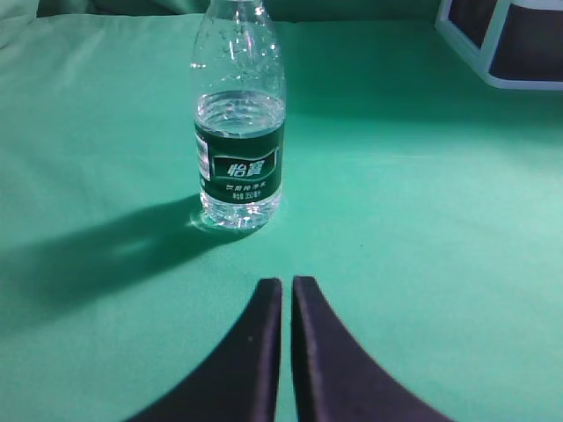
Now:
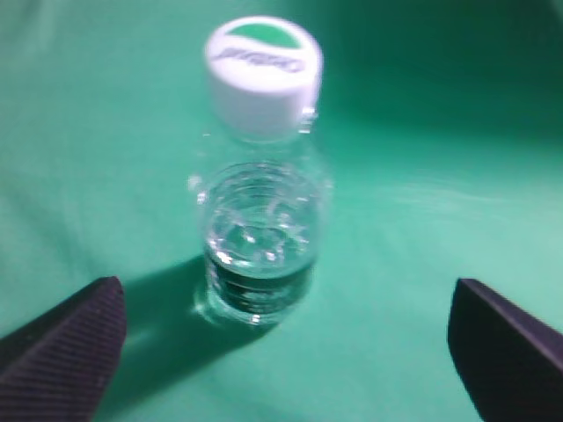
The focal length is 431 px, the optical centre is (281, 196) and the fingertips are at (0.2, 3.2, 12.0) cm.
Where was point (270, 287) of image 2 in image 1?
[247, 156]
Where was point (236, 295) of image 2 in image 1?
[222, 177]
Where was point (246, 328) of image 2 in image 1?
[232, 233]
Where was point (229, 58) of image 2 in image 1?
out of view
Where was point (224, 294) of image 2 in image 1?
[213, 182]
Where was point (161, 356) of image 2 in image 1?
[163, 250]
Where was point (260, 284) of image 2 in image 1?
[240, 150]
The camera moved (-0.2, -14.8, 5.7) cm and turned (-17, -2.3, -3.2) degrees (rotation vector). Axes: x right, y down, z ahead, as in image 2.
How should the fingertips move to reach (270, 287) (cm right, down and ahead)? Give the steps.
Match in image 1: (247, 156)
Lens distortion: small
Corrected for the turn = (247, 156) rotated by (17, 2.3, 3.2) degrees = (269, 18)
Parallax in y = 18 - 287 = -269 px
Pixels from centre = 18 - 196 = -178 px
Depth = (focal length × move down - pixels from centre × move ahead) / parallax = (431 × (-14.8) - (-178) × 5.7) / (-269) = (-6378.8 - (-1014.6)) / (-269) = -5364.2 / (-269) = 19.9 cm
Right of the camera = (x - centre x) × depth / focal length = (270 - 281) × 19.9 / 431 = -0.5 cm
Down from the camera = (y - centre y) × depth / focal length = (287 - 196) × 19.9 / 431 = 4.2 cm
From the fingertips = (right, down, depth) - fingertips = (-0.5, 4.2, 19.9) - (0.2, 3.2, 12.0) = (-0.7, 1.0, 7.9) cm
If I closed now, would that point be between the fingertips? no
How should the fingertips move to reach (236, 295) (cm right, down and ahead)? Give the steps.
Match in image 1: (222, 177)
Lens distortion: small
Corrected for the turn = (222, 177) rotated by (17, 2.3, 3.2) degrees = (242, 41)
Parallax in y = 41 - 295 = -254 px
Pixels from centre = 41 - 196 = -155 px
Depth = (focal length × move down - pixels from centre × move ahead) / parallax = (431 × (-14.8) - (-155) × 5.7) / (-254) = (-6378.8 - (-883.5)) / (-254) = -5495.3 / (-254) = 21.6 cm
Right of the camera = (x - centre x) × depth / focal length = (236 - 281) × 21.6 / 431 = -2.3 cm
Down from the camera = (y - centre y) × depth / focal length = (295 - 196) × 21.6 / 431 = 5.0 cm
From the fingertips = (right, down, depth) - fingertips = (-2.3, 5.0, 21.6) - (0.2, 3.2, 12.0) = (-2.5, 1.8, 9.6) cm
If I closed now, would that point be between the fingertips? no
